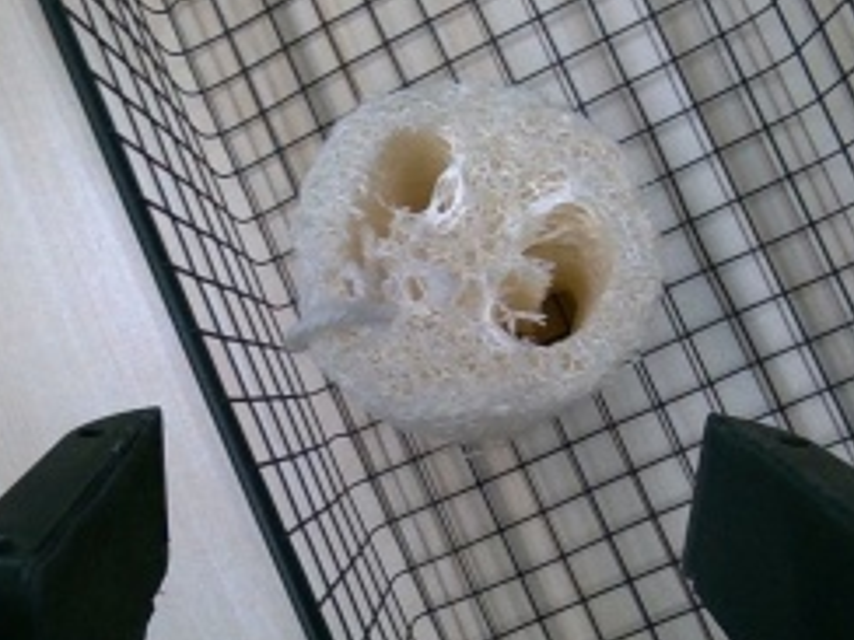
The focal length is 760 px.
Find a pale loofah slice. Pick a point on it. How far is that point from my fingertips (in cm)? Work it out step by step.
Where the fingertips would meet: pixel (411, 456), depth ~ 11.2 cm
Pale loofah slice: pixel (474, 264), depth ~ 12.2 cm
Forward = object depth - fingertip depth = 12.2 - 11.2 = 1.0 cm
Right of the fingertips ~ 1.1 cm
Down from the fingertips ~ -3.0 cm
Total distance = sqrt(forward**2 + right**2 + down**2) = sqrt(1.0**2 + 1.1**2 + (-3.0)**2) = 3.3 cm
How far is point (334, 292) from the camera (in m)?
0.12
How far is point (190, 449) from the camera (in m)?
0.22
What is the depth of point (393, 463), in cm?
20.7
